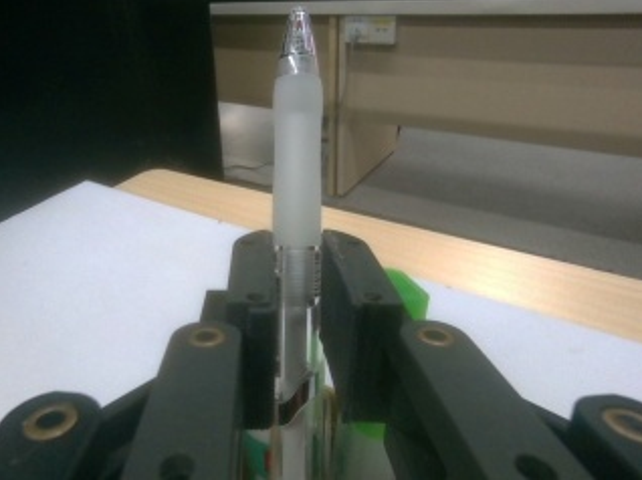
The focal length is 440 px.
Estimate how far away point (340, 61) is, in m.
1.576
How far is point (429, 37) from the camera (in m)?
1.397
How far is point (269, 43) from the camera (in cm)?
170.4
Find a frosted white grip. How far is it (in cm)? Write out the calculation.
Pixel: (297, 93)
Endpoints: (297, 75), (297, 247)
Size in pixels = 247 - 75 = 172 px
Physical size ~ 3.6 cm
Depth = focal length * physical size / size in pixels = 440 * 3.6 / 172 = 9.2 cm
